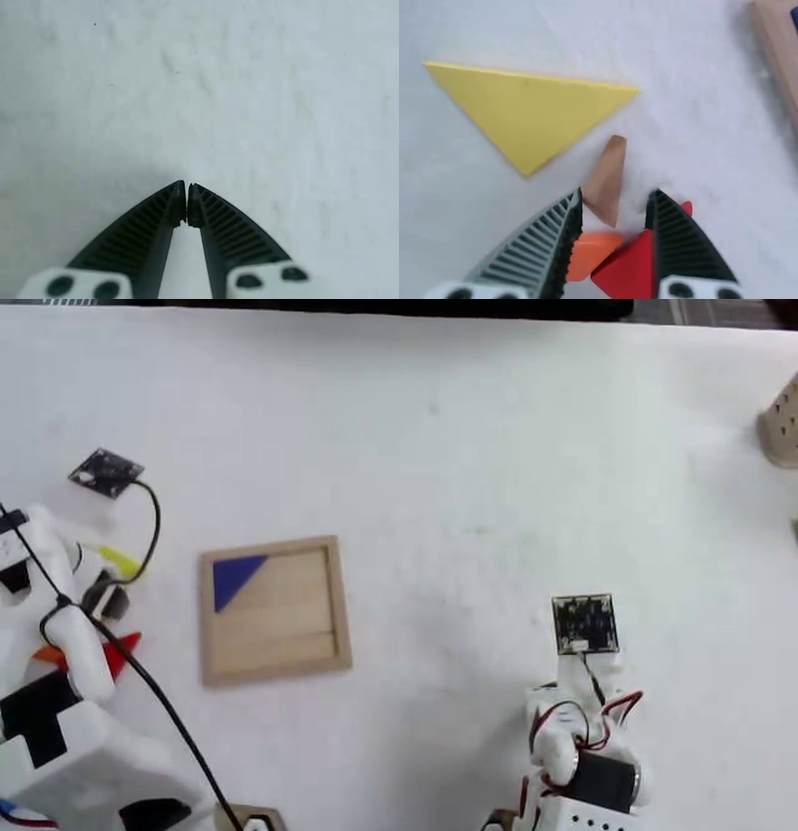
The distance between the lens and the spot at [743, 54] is 11.6cm.
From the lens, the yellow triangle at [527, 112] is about 13.1cm away.
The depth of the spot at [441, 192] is 16.0cm.
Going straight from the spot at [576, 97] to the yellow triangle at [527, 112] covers 2.5cm.
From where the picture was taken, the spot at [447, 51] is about 13.3cm away.
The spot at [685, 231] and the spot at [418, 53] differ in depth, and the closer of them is the spot at [685, 231].
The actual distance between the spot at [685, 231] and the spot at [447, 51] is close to 13.1cm.
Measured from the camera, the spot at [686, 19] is 11.4cm away.
